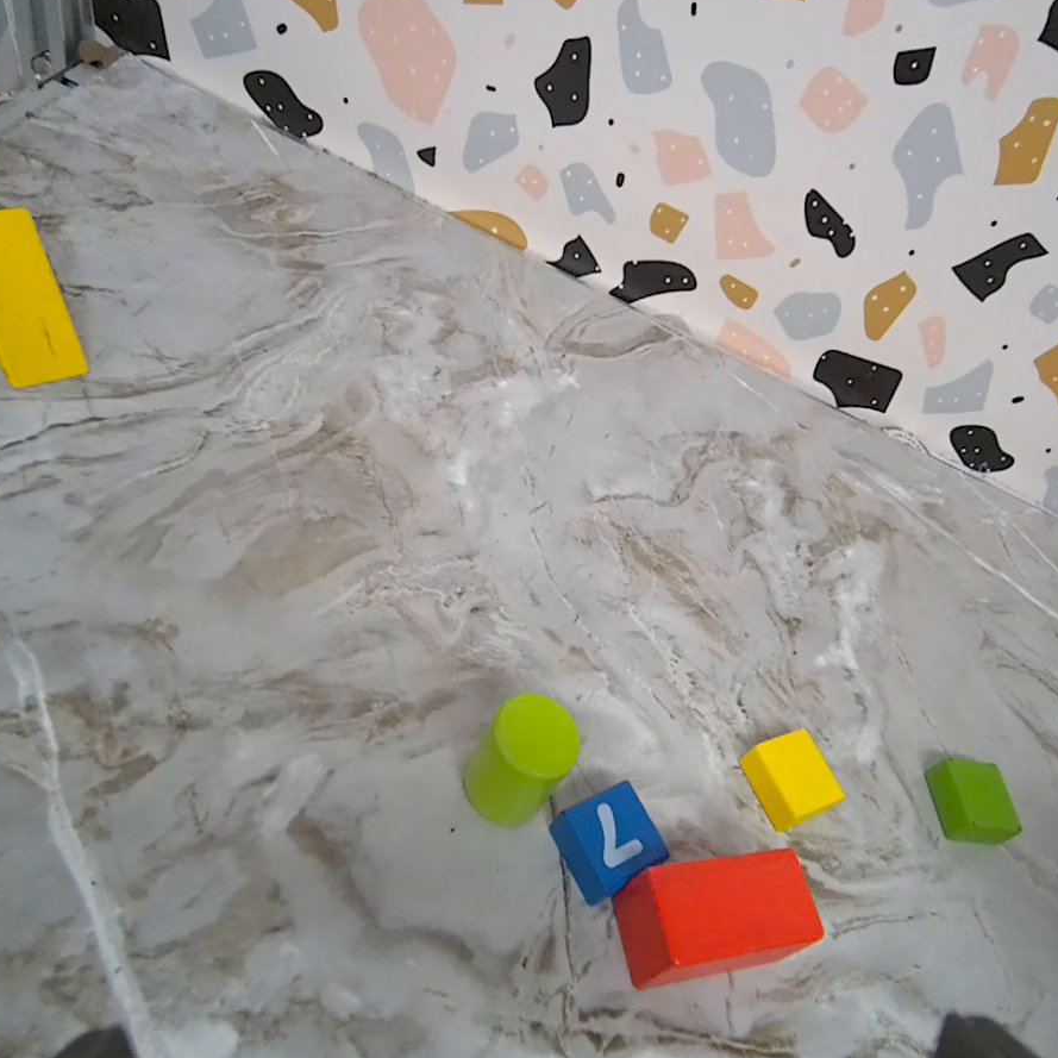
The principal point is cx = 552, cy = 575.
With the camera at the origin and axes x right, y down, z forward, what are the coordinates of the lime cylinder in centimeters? (-0.5, 4.0, 25.8)
